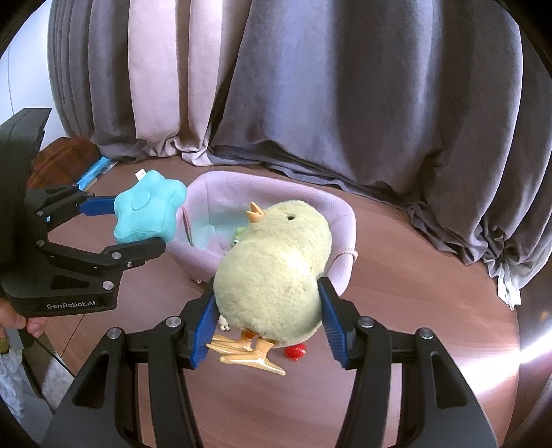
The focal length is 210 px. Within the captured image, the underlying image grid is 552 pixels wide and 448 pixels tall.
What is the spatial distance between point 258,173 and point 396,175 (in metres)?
0.324

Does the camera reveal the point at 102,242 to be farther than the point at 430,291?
Yes

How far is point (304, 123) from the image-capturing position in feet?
1.336

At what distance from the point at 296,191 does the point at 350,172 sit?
23.9 cm

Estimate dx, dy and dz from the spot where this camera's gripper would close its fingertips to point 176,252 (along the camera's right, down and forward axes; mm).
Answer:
(-108, -5, 93)

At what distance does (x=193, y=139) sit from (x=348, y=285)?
503 millimetres

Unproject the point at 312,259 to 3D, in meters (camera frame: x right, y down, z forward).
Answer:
(0.019, 0.016, 0.094)

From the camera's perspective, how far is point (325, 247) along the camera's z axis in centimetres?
10.2

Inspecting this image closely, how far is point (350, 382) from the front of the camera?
0.678 feet

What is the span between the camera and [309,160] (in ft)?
1.548

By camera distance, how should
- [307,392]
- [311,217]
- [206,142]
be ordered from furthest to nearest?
[206,142] → [307,392] → [311,217]

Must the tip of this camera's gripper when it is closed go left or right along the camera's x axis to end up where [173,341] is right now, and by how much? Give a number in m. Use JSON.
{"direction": "left", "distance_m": 0.036}

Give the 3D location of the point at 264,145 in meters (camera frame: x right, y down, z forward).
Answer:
(-0.013, -0.189, 0.481)

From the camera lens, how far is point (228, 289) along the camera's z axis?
85 mm

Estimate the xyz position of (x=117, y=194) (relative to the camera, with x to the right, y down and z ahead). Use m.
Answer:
(-0.403, -0.079, 0.449)

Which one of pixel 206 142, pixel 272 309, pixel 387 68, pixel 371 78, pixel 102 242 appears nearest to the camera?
pixel 272 309

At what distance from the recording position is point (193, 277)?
11.18 inches

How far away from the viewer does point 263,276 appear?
8.3cm

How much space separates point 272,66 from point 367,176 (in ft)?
1.001

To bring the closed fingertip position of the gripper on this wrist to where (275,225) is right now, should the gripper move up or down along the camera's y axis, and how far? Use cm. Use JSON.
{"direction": "up", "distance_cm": 3.6}

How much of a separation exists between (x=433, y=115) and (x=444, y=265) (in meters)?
0.304

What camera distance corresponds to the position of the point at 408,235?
39.1cm

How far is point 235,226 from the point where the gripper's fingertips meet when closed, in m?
0.218

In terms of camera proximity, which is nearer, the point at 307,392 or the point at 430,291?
the point at 307,392

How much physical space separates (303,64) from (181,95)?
0.932 feet

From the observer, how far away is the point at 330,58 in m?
0.298

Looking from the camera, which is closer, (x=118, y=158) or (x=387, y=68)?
(x=387, y=68)
